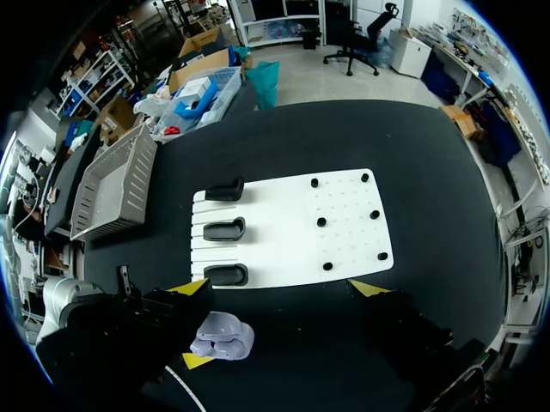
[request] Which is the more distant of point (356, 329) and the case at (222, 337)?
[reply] Comparing point (356, 329) with the case at (222, 337), the object at greater depth is point (356, 329).
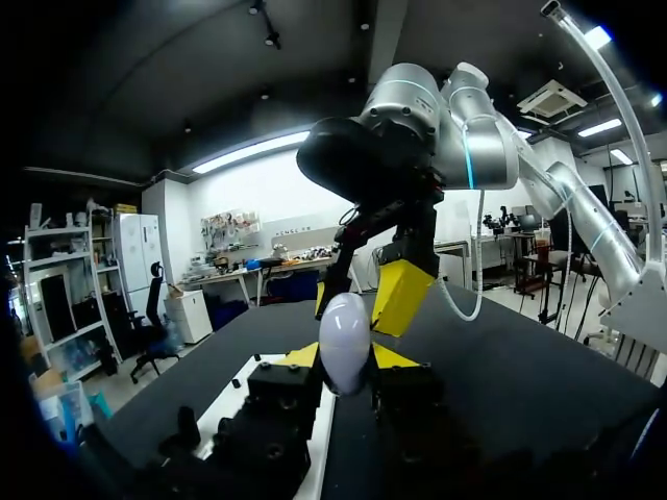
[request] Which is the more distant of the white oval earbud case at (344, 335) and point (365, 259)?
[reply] Comparing the white oval earbud case at (344, 335) with point (365, 259), the object at greater depth is point (365, 259).
